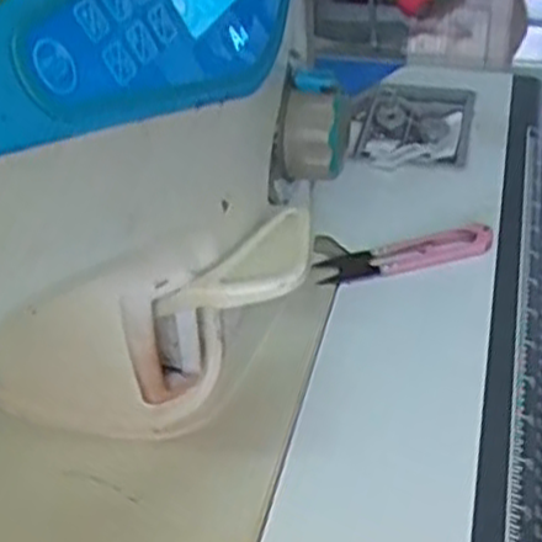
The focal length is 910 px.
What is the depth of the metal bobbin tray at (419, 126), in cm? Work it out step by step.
Edge pixels: (351, 126), (470, 126)
True span ≈ 8.6 cm
Span in the image = 470 − 351 = 119 px
Distance = focal length × true span / span in the image = 910 × 8.6 / 119 = 65.8 cm
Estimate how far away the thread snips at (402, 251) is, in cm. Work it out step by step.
Edge pixels: (319, 280), (493, 238)
True span ≈ 10.0 cm
Span in the image = √((493 − 319)² + (280 − 238)²) = 179 px
Distance = focal length × true span / span in the image = 910 × 10.0 / 179 = 50.8 cm
